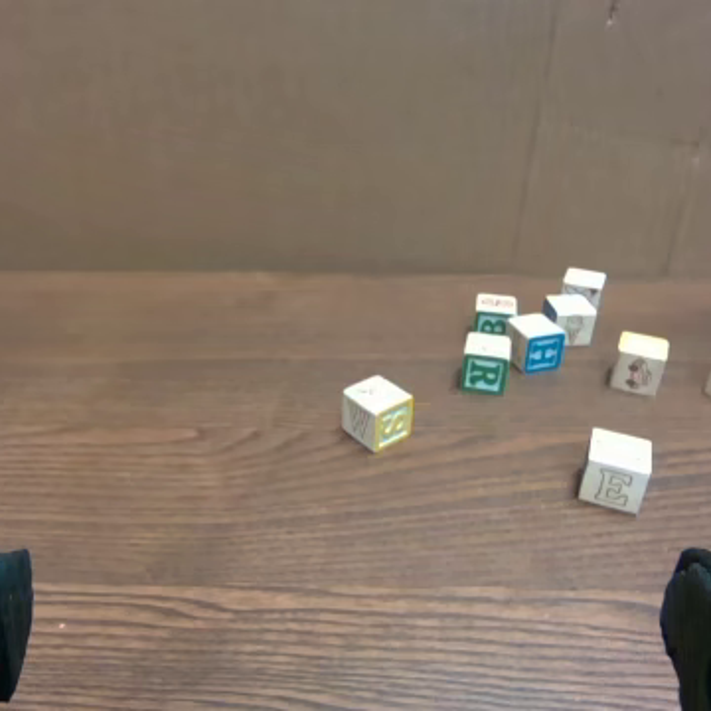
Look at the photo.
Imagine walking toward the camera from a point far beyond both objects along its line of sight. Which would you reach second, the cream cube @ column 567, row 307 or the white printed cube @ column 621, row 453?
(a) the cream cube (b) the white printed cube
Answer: b
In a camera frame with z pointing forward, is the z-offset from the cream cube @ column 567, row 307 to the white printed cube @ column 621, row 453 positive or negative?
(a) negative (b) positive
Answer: a
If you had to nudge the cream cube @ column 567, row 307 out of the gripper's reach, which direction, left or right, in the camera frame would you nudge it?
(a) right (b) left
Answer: a
